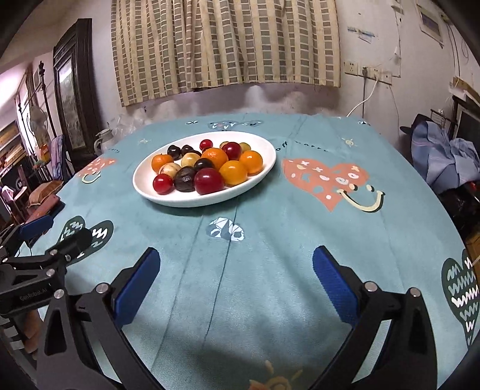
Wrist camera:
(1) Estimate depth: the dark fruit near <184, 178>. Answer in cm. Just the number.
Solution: 27.1
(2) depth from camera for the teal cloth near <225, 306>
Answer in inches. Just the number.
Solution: 5.6
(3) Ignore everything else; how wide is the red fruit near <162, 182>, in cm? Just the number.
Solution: 3.2
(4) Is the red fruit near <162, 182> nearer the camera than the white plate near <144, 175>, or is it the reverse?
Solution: red fruit
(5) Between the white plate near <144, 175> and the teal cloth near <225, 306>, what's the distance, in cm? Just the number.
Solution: 27.4
